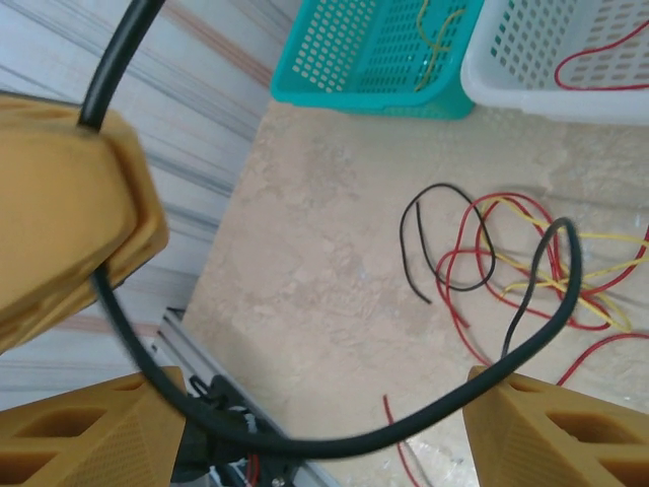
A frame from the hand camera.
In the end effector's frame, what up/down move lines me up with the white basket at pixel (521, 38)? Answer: The TCP, moving up or down in the gripper frame to center on the white basket at pixel (521, 38), needs to go 8cm up.
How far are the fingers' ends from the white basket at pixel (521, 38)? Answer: Straight-line range from the fingertips to the white basket: 36cm.
